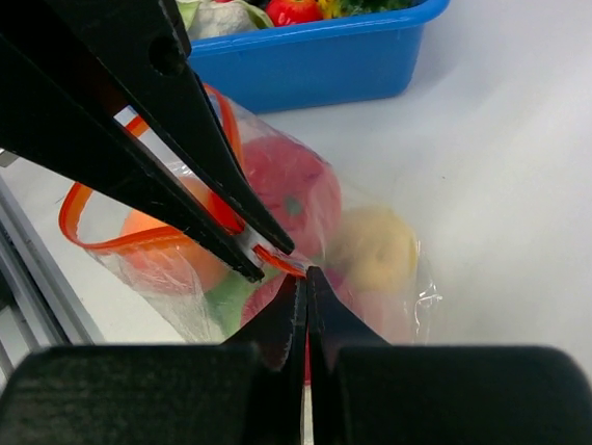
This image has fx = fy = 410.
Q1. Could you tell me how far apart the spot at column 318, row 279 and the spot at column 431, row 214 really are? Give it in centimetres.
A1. Roughly 28.9 cm

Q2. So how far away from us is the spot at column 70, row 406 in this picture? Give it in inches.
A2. Roughly 1.3 in

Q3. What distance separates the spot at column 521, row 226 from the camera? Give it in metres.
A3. Roughly 0.365 m

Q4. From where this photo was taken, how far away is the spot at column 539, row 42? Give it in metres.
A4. Roughly 0.460 m

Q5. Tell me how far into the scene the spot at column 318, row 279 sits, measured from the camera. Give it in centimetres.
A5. Roughly 12.9 cm

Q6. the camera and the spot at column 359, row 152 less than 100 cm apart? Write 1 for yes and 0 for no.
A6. 1

